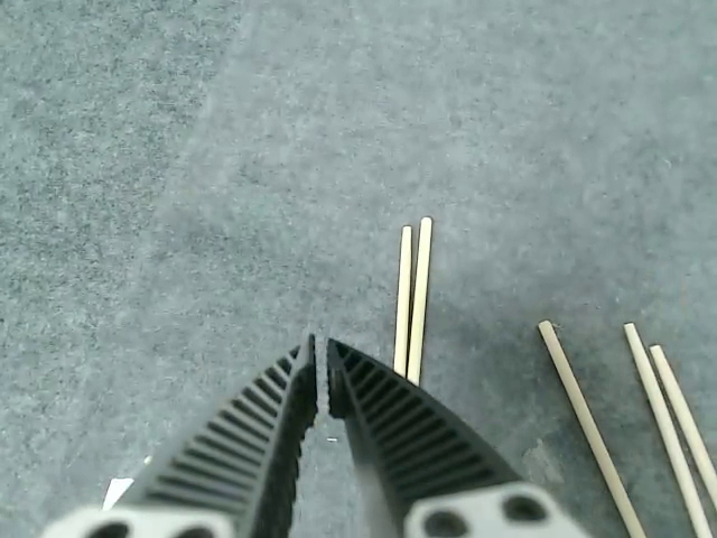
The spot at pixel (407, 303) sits 242 millimetres from the camera.
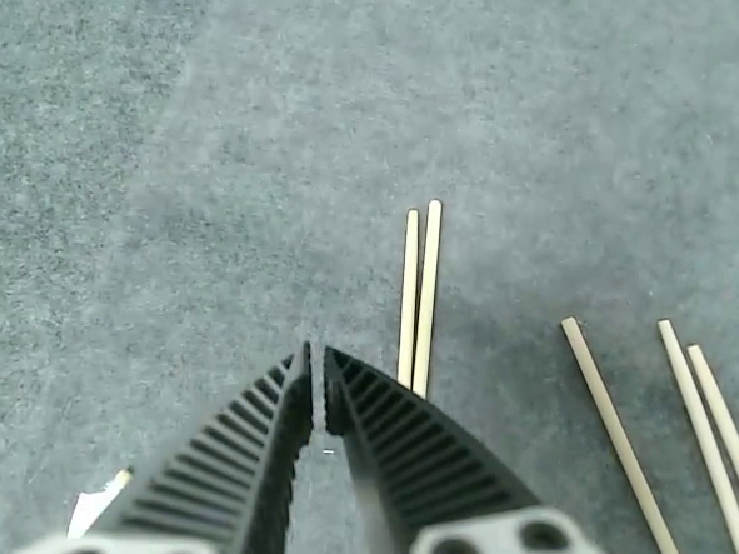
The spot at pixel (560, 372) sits 234 millimetres from the camera.
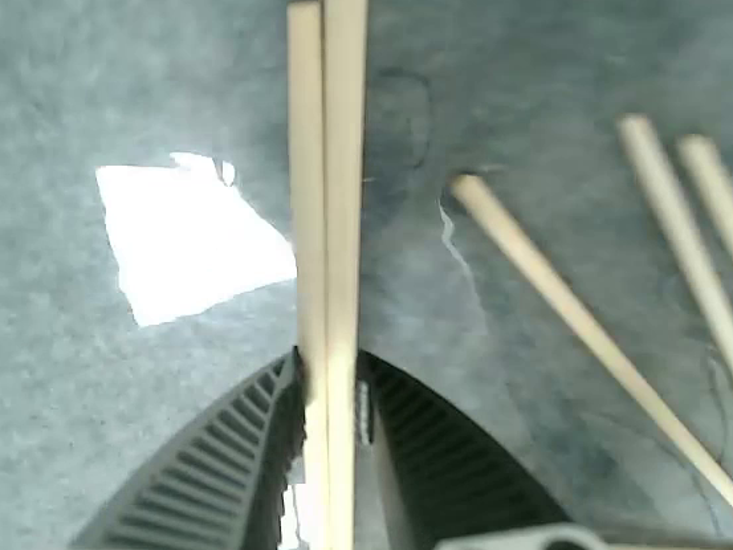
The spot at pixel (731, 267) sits 156 millimetres from the camera.
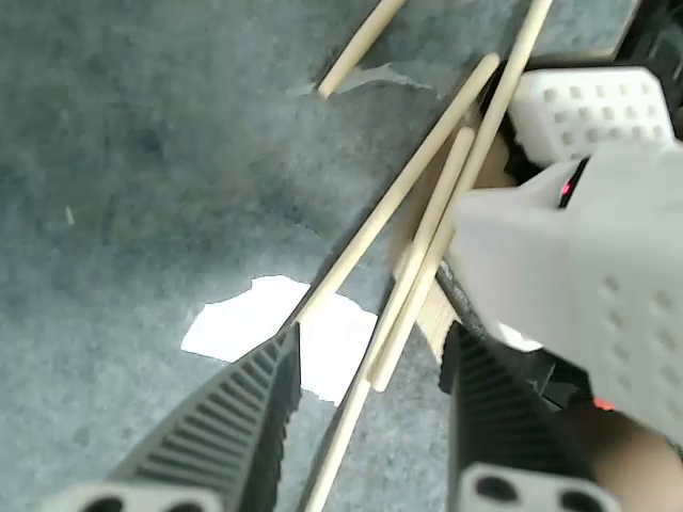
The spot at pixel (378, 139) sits 154 millimetres from the camera.
